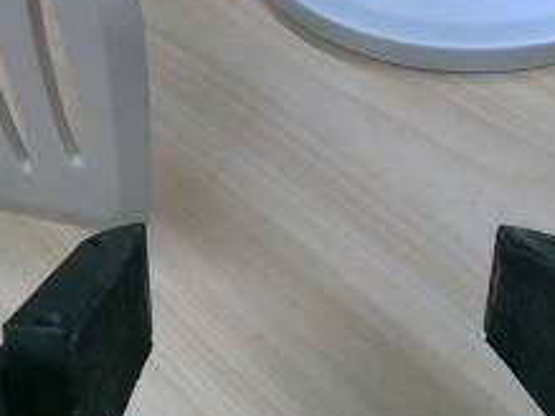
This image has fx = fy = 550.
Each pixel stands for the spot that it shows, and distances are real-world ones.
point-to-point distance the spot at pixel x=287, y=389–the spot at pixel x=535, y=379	93 millimetres
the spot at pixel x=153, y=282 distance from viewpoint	191 millimetres
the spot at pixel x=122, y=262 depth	86 millimetres
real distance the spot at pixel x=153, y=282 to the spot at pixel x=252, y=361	45 millimetres
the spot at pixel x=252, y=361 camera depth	175 millimetres
